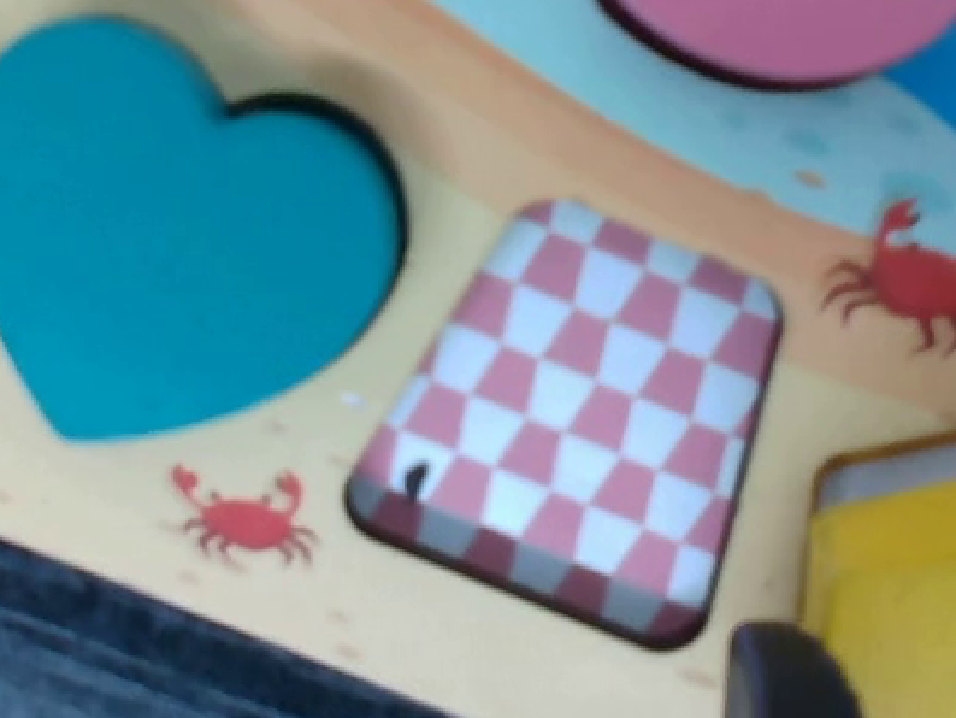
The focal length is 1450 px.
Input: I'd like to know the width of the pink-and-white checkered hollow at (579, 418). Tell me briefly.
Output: Close to 2.4 cm.
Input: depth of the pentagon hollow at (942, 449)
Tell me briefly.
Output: Maybe 10.0 cm.
